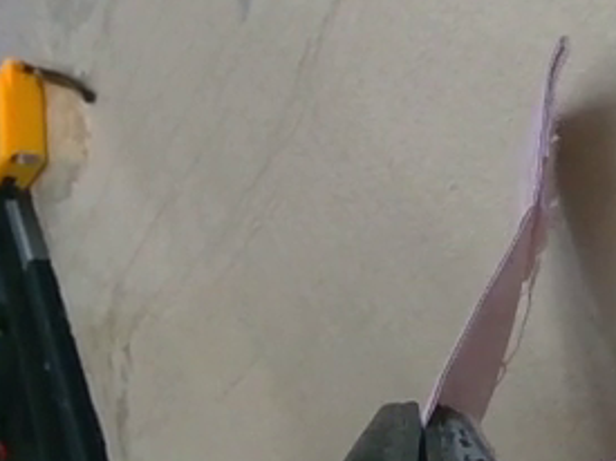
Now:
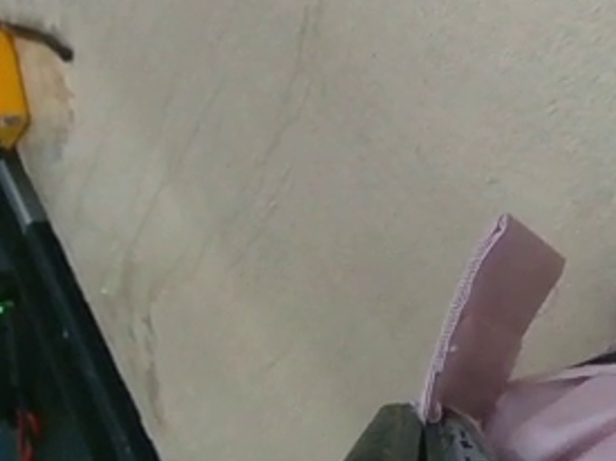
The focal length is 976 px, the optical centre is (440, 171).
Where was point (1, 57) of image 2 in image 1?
[29, 99]
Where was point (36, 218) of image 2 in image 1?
[38, 255]
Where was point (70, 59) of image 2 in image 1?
[93, 101]
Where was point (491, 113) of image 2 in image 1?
[457, 125]
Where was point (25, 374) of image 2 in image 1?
[2, 403]
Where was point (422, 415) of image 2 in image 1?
on the gripper
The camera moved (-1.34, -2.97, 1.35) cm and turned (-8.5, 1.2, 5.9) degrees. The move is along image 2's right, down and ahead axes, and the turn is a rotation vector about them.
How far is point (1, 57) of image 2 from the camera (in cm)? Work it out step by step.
Same point in image 1: (29, 99)
Lens distortion: small
With the camera's turn undone = (29, 99) rotated by (8.5, -1.2, -5.9) degrees = (-16, -5)
Disparity in y = -5 - 57 = -62 px
Pixels from centre = -5 - 171 = -176 px
Depth = (focal length * move down - pixels from centre * move ahead) / disparity = (976 * (-2.97) - (-176) * 1.35) / (-62) = (-2898.72 - (-237.6)) / (-62) = -2661.12 / (-62) = 42.9 cm
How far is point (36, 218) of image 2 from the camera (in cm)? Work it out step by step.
Same point in image 1: (38, 255)
Lens distortion: small
With the camera's turn undone = (38, 255) rotated by (8.5, -1.2, -5.9) degrees = (19, 152)
Disparity in y = 152 - 218 = -66 px
Pixels from centre = 152 - 171 = -19 px
Depth = (focal length * move down - pixels from centre * move ahead) / disparity = (976 * (-2.97) - (-19) * 1.35) / (-66) = (-2898.72 - (-25.65)) / (-66) = -2873.07 / (-66) = 43.5 cm
